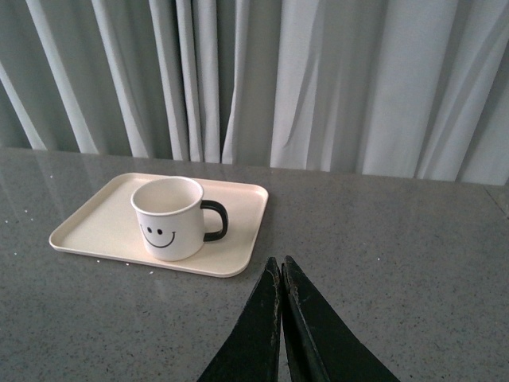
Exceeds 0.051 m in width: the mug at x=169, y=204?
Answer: yep
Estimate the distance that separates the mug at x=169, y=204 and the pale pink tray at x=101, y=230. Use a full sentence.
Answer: Taking depth into account, the mug at x=169, y=204 and the pale pink tray at x=101, y=230 are 0.124 m apart.
